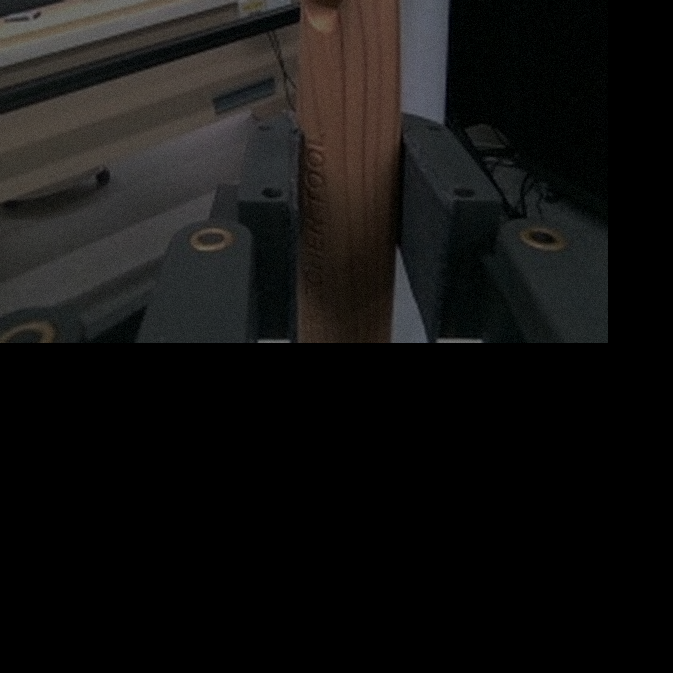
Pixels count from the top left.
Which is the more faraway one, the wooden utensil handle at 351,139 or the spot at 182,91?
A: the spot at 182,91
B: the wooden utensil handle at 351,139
A: the spot at 182,91
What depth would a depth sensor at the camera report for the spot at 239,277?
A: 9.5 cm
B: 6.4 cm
B: 6.4 cm
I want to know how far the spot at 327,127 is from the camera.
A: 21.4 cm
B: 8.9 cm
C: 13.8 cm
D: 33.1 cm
B: 8.9 cm
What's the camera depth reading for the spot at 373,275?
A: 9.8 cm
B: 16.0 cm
A: 9.8 cm
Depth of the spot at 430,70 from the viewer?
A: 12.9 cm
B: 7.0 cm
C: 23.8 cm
A: 12.9 cm
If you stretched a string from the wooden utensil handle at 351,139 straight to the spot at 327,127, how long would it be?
0.5 cm.
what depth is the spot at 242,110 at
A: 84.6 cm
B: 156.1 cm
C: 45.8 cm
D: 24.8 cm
B: 156.1 cm
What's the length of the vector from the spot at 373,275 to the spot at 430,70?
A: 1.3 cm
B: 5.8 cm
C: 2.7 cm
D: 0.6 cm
B: 5.8 cm
